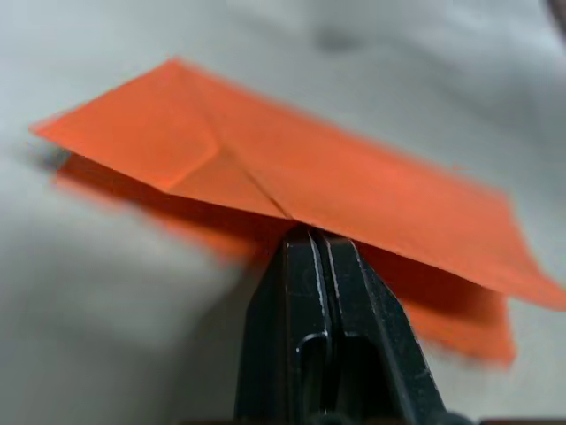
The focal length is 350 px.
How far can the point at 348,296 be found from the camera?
0.213 ft

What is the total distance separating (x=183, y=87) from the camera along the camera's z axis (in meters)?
0.128

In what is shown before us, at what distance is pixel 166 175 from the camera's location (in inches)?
3.94

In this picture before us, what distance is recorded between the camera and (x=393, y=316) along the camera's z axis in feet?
0.207

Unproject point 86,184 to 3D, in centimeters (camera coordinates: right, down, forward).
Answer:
(-5.5, -0.8, 9.7)

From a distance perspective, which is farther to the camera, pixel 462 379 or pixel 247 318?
pixel 462 379

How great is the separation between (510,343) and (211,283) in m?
0.084

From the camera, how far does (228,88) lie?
0.144 m

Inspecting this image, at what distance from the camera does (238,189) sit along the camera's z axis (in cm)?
9.7

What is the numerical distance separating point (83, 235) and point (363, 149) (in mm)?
92

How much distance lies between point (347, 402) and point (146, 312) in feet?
0.165

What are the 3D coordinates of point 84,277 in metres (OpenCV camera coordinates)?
(-0.050, 0.016, 0.086)

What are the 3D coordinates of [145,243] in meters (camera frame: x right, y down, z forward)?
(-0.037, 0.009, 0.092)

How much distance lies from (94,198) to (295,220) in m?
0.056

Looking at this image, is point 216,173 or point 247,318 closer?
point 247,318

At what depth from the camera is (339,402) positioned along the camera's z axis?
0.061m

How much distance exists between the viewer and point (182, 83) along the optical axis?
0.130 meters

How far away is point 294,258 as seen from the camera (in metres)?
0.071

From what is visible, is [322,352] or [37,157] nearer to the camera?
[322,352]

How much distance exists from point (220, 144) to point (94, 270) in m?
0.052

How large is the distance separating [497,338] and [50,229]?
12.4 cm
